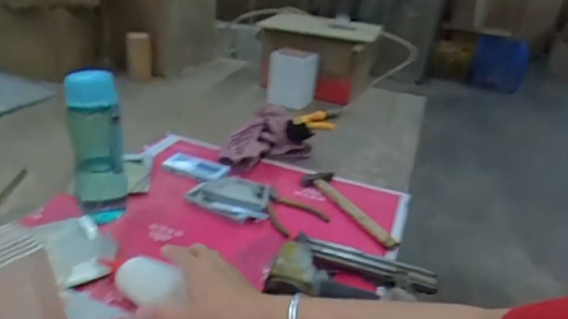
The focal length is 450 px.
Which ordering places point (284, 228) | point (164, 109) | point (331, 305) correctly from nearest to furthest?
point (331, 305) → point (284, 228) → point (164, 109)

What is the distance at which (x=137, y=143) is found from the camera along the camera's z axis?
1.735 metres

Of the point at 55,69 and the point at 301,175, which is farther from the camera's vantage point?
the point at 55,69

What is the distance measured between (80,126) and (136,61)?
786 mm

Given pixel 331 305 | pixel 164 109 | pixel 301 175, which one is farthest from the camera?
pixel 164 109

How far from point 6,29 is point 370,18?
3.538 feet

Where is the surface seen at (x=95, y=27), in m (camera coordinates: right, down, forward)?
(-0.542, -0.380, 1.288)

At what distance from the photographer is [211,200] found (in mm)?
809

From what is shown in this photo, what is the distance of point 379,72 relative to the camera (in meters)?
1.677

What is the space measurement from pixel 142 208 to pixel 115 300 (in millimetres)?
207

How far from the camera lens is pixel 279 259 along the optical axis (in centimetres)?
57.8

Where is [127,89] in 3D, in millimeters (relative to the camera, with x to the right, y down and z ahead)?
(-527, -236, 1506)

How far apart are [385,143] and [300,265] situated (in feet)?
1.875

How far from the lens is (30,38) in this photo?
1.220 metres

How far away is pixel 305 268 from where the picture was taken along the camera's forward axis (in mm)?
578

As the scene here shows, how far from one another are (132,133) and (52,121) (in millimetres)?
726

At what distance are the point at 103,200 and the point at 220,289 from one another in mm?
347

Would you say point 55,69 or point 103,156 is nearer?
point 103,156

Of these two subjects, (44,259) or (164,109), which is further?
(164,109)

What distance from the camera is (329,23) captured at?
4.533ft

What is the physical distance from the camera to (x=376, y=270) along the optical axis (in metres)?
0.640

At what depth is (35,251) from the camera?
46.4 centimetres

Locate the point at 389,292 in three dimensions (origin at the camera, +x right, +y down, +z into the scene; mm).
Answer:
(139, 176, 589)
